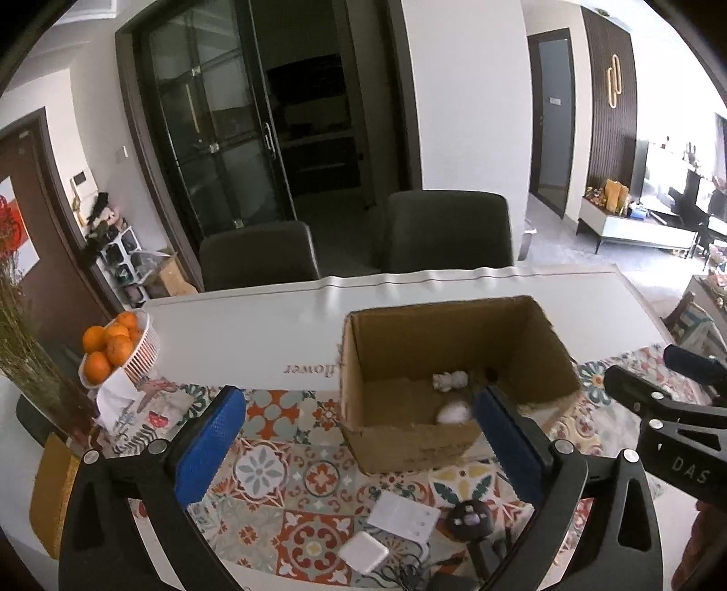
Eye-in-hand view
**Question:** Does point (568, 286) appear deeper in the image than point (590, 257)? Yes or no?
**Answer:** no

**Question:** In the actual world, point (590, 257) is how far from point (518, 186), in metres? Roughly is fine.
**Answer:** roughly 1.3 m

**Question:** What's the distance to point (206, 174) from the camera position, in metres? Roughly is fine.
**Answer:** Around 1.4 m.

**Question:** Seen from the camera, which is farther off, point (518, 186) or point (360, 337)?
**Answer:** Point (518, 186) is deeper.

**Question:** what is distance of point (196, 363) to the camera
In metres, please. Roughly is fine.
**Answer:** Point (196, 363) sits about 0.5 m away.

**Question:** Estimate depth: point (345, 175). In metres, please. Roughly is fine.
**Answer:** Point (345, 175) sits about 3.1 m away.

